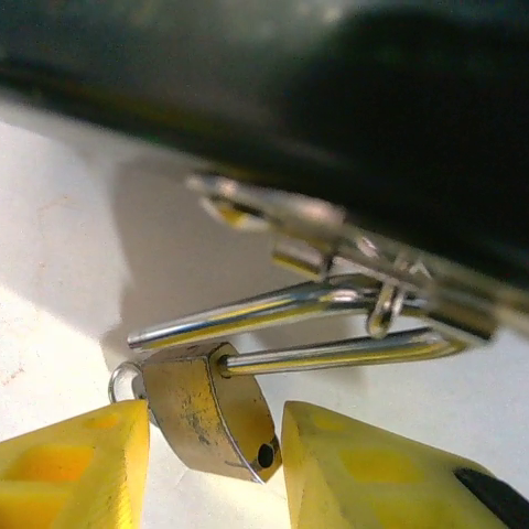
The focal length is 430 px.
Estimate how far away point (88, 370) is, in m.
0.131
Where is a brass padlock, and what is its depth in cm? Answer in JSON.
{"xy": [214, 418], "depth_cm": 8.7}
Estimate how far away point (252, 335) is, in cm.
11.6
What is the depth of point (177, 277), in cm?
11.8
